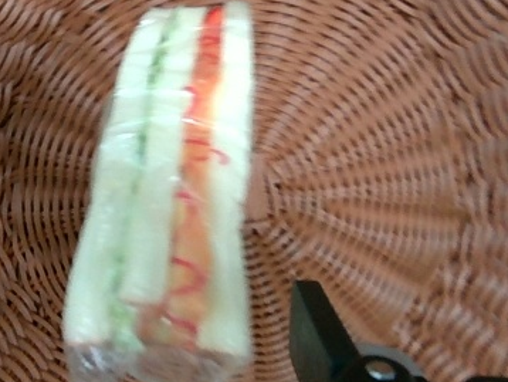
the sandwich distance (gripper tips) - 3 cm
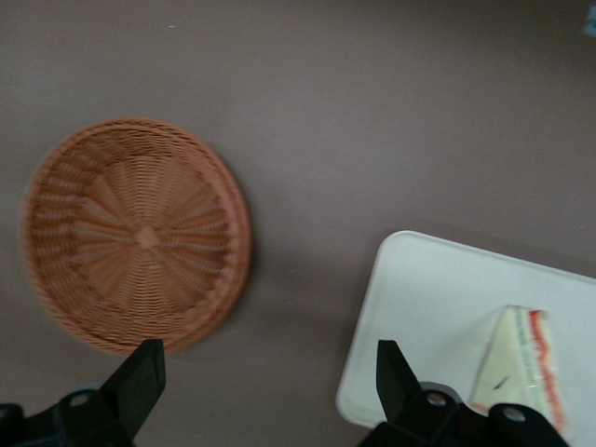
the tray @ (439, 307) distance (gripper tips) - 36 cm
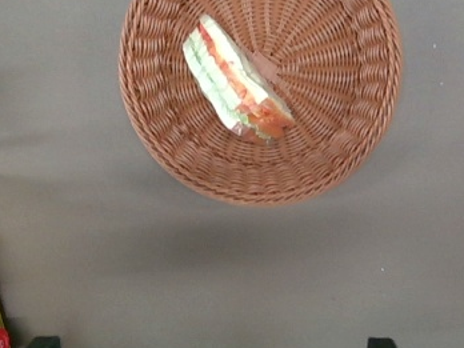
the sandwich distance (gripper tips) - 36 cm
